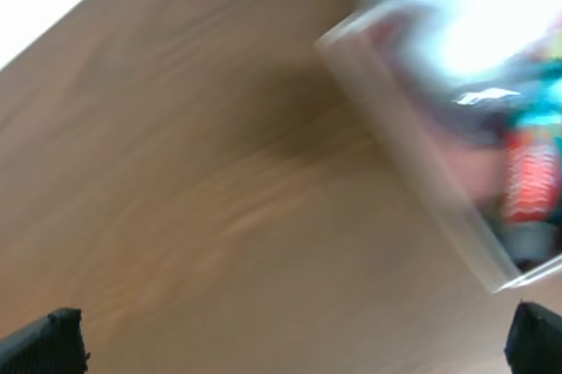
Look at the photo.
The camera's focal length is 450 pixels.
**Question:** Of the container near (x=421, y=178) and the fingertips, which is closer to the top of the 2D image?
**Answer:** The container near (x=421, y=178) is nearer the top of the 2D image than the fingertips.

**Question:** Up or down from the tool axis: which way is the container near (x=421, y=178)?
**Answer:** In the gripper frame, the vertical direction toward the container near (x=421, y=178) is down.

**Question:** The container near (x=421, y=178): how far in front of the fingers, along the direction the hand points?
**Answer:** Along where the gripper points, the separation between its tips and the container near (x=421, y=178) is 24.2 centimeters.

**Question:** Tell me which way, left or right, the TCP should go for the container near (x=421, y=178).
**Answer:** The lateral correction needed for the container near (x=421, y=178) is to the right.

